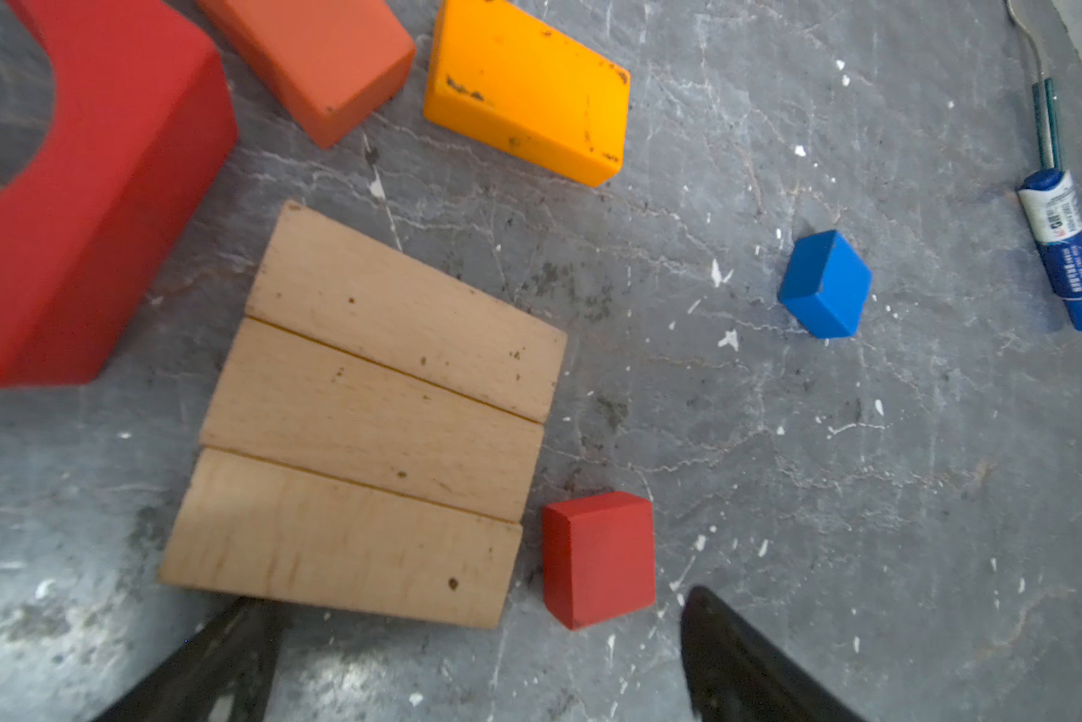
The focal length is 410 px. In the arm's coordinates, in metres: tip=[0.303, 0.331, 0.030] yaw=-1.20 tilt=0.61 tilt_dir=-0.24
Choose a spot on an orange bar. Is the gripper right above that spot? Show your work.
Orange bar: at (525, 96)
Spot straight below the gripper: (465, 588)
Error right in the image ≈ 0.016 m
Error up in the image ≈ 0.118 m
Image right, in the arm's axes = (cos(yaw), sin(yaw)) = (cos(-1.20), sin(-1.20)) = (0.362, -0.932)
Image up, in the arm's axes = (-sin(yaw), cos(yaw)) = (0.932, 0.362)
Move = error right × image right + error up × image up = 0.016 × (0.362, -0.932) + 0.118 × (0.932, 0.362) = (0.116, 0.028) m
Goal = tip + move = (0.303, 0.331) + (0.116, 0.028) = (0.419, 0.359) m
Length of the move = √(0.116² + 0.028²) = 0.119 m
Lined up (within 0.02 m)? 0.119 ≥ 0.02, so no
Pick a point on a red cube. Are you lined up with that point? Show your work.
Red cube: at (597, 554)
Spot straight below the gripper: (465, 588)
Error right in the image ≈ 0.040 m
Error up in the image ≈ 0.003 m
Image right, in the arm's axes = (cos(yaw), sin(yaw)) = (cos(-1.20), sin(-1.20)) = (0.362, -0.932)
Image up, in the arm's axes = (-sin(yaw), cos(yaw)) = (0.932, 0.362)
Move = error right × image right + error up × image up = 0.040 × (0.362, -0.932) + 0.003 × (0.932, 0.362) = (0.017, -0.036) m
Goal = tip + move = (0.303, 0.331) + (0.017, -0.036) = (0.320, 0.295) m
Length of the move = √(0.017² + (-0.036)²) = 0.040 m
Lined up (within 0.02 m)? 0.040 ≥ 0.02, so no
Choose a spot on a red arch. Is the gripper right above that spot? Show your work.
Red arch: at (79, 191)
Spot straight below the gripper: (465, 588)
Error right in the image ≈ -0.068 m
Error up in the image ≈ 0.075 m
Image right, in the arm's axes = (cos(yaw), sin(yaw)) = (cos(-1.20), sin(-1.20)) = (0.362, -0.932)
Image up, in the arm's axes = (-sin(yaw), cos(yaw)) = (0.932, 0.362)
Move = error right × image right + error up × image up = -0.068 × (0.362, -0.932) + 0.075 × (0.932, 0.362) = (0.045, 0.091) m
Goal = tip + move = (0.303, 0.331) + (0.045, 0.091) = (0.348, 0.422) m
Length of the move = √(0.045² + 0.091²) = 0.102 m
Lined up (within 0.02 m)? 0.102 ≥ 0.02, so no
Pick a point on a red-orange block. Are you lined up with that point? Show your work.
Red-orange block: at (313, 51)
Spot straight below the gripper: (465, 588)
Error right in the image ≈ -0.035 m
Error up in the image ≈ 0.113 m
Image right, in the arm's axes = (cos(yaw), sin(yaw)) = (cos(-1.20), sin(-1.20)) = (0.362, -0.932)
Image up, in the arm's axes = (-sin(yaw), cos(yaw)) = (0.932, 0.362)
Move = error right × image right + error up × image up = -0.035 × (0.362, -0.932) + 0.113 × (0.932, 0.362) = (0.093, 0.074) m
Goal = tip + move = (0.303, 0.331) + (0.093, 0.074) = (0.396, 0.405) m
Length of the move = √(0.093² + 0.074²) = 0.119 m
Lined up (within 0.02 m)? 0.119 ≥ 0.02, so no
